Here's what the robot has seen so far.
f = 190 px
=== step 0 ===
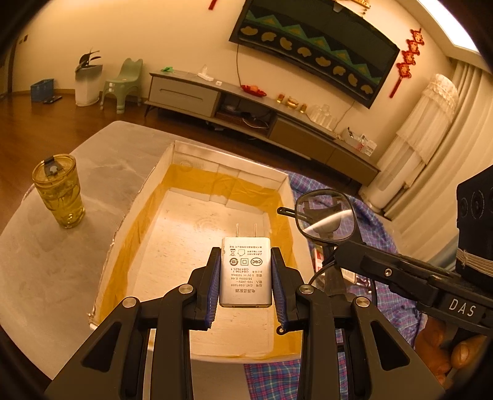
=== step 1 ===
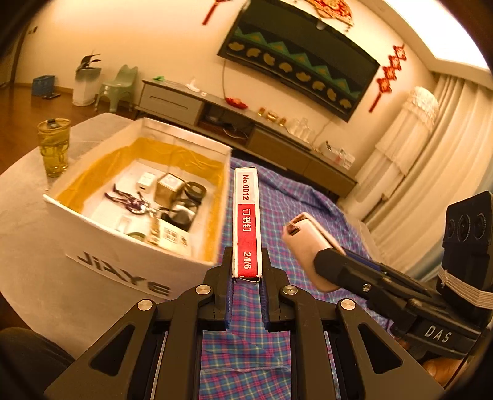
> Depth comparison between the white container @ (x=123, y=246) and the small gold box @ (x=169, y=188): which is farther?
The small gold box
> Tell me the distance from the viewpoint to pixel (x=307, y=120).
About 163.9 cm
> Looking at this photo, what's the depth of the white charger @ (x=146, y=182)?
About 36.1 cm
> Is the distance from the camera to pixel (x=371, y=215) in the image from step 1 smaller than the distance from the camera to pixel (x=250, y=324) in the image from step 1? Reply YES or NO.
NO
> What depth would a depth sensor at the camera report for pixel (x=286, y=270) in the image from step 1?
About 37.2 cm
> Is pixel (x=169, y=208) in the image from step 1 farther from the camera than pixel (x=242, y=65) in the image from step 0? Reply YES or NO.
NO
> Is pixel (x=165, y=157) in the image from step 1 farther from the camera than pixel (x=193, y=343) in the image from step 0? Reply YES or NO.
YES
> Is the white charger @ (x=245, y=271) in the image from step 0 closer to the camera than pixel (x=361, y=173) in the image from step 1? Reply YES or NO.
YES
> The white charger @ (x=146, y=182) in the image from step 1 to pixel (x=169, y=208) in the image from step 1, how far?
About 8.3 cm
